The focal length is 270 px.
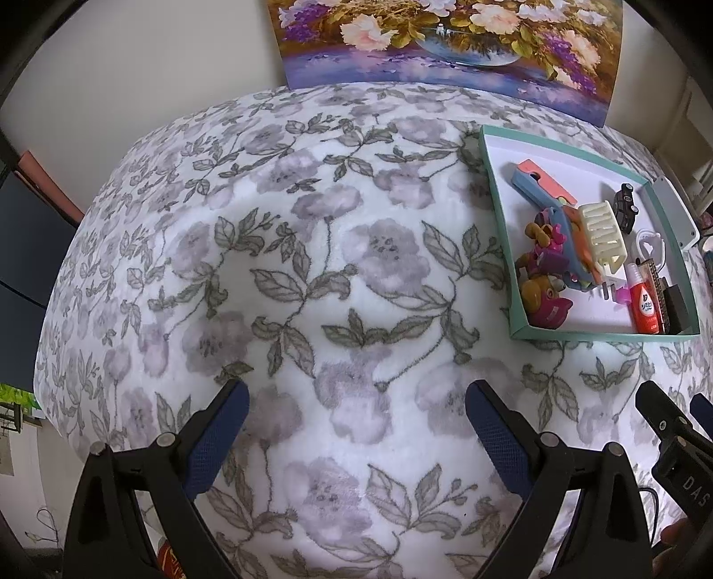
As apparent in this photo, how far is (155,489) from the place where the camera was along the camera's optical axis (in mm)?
42

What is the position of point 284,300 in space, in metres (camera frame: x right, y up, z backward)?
(-0.059, 0.004, -0.220)

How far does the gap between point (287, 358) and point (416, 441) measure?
0.372ft

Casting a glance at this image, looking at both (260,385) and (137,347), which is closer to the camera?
(260,385)

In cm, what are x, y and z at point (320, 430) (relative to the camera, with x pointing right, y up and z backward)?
(-2.5, -8.9, -18.0)

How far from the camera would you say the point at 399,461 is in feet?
0.542

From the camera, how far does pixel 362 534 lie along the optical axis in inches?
5.76

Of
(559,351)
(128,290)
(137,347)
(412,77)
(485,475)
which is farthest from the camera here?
(412,77)

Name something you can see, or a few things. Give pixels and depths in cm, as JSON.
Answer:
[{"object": "tray", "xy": [550, 159], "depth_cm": 23.8}]

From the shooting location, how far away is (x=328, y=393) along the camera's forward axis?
0.189 m

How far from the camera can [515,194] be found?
225 millimetres

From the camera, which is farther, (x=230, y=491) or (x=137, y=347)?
(x=137, y=347)

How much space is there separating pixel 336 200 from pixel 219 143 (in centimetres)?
26.5

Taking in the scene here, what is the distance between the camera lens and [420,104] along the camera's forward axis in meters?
0.301

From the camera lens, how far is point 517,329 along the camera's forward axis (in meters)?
0.167

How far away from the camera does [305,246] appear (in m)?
0.237

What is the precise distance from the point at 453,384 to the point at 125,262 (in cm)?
41.6

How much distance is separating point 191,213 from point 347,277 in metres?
0.224
